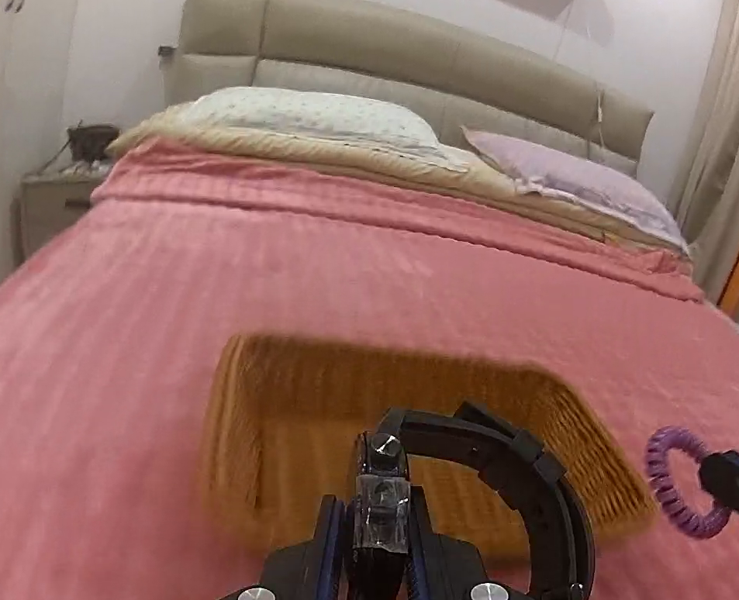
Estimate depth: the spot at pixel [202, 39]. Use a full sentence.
Along the camera's viewing axis, the spot at pixel [202, 39] is 142.0 cm out.

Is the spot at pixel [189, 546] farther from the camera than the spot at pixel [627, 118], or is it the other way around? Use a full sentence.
For the spot at pixel [189, 546] versus the spot at pixel [627, 118], the deeper object is the spot at pixel [627, 118].

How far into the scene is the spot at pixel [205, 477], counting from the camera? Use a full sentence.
In camera coordinates, the spot at pixel [205, 477] has a depth of 21.2 cm.

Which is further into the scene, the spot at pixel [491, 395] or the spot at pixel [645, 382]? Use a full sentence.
Depth comparison of the spot at pixel [491, 395] and the spot at pixel [645, 382]: the farther is the spot at pixel [645, 382].

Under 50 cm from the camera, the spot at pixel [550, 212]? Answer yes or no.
no

